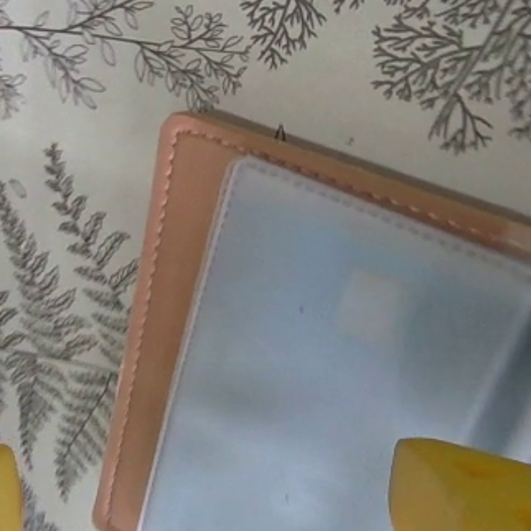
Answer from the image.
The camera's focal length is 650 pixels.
how much sideways and how much vertical for the gripper to target the card holder at pixel (358,361)
Answer in cm. Number only. Count right and down as positive. -> [2.5, -0.8]
How far does the hand have to reach forward to get level with the card holder at pixel (358,361)? Answer in cm. Number only. -> 1.6
